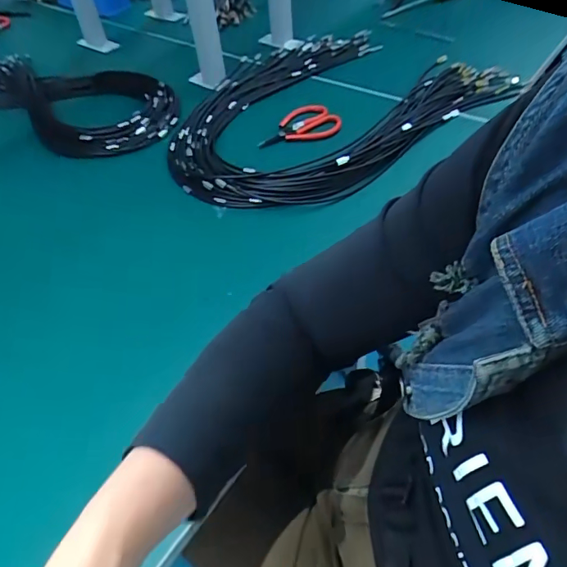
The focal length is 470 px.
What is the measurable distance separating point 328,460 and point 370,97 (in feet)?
1.781

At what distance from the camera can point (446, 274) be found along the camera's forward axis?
0.814 ft

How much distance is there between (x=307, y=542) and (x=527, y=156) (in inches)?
16.30

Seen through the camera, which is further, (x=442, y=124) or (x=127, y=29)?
(x=127, y=29)

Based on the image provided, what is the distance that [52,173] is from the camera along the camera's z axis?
760 mm

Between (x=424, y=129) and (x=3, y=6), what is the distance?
3.750ft

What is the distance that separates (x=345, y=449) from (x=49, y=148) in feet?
2.055

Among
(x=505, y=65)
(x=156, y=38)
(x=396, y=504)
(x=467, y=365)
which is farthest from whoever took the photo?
(x=156, y=38)

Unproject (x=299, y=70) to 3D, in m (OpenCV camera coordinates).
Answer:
(0.028, -0.378, 0.834)

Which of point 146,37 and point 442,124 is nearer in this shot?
point 442,124

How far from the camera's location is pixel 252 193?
0.606 m

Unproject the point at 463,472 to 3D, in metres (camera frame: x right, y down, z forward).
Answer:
(0.092, 0.096, 0.239)

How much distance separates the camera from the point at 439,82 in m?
0.745

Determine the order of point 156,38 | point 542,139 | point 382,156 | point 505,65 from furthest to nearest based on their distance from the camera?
point 156,38, point 505,65, point 382,156, point 542,139

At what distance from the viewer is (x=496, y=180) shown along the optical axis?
222 millimetres

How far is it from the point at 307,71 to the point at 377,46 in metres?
0.162

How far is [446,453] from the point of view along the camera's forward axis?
0.831 ft

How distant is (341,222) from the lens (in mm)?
660

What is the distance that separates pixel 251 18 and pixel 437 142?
1.666 ft

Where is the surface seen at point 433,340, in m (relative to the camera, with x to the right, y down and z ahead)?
(0.086, 0.033, 0.270)

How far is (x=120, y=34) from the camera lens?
1025mm

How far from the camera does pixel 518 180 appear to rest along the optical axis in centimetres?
20.8

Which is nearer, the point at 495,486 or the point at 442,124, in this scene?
the point at 495,486
